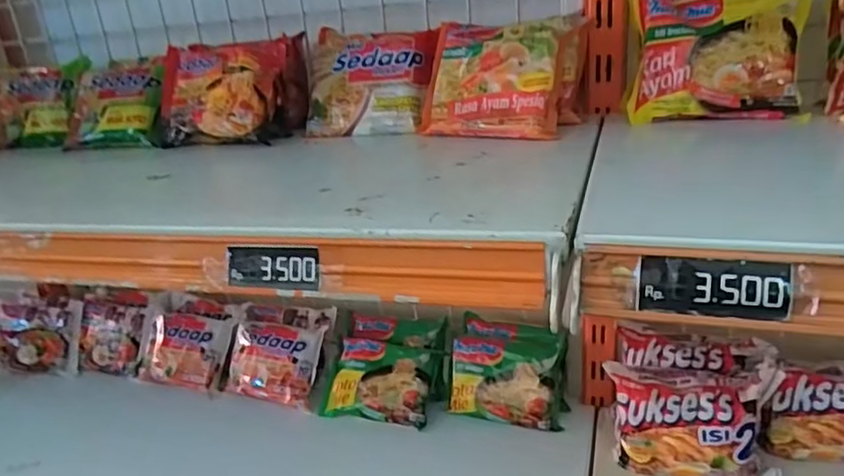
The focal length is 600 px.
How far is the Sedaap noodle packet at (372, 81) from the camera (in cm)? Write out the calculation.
Opposite edges: (311, 80), (430, 80)
Actual size ~ 12.6 cm
Size in the image = 430 - 311 = 119 px
Distance = focal length * actual size / size in the image = 600 * 12.6 / 119 = 63.5 cm
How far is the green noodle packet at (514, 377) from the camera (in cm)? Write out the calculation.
Opposite edges: (451, 381), (563, 381)
Actual size ~ 13.5 cm
Size in the image = 563 - 451 = 112 px
Distance = focal length * actual size / size in the image = 600 * 13.5 / 112 = 72.3 cm
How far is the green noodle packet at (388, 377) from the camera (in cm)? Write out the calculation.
Opposite edges: (330, 371), (435, 388)
Actual size ~ 13.4 cm
Size in the image = sqrt((435 - 330)**2 + (388 - 371)**2) = 106 px
Distance = focal length * actual size / size in the image = 600 * 13.4 / 106 = 75.8 cm
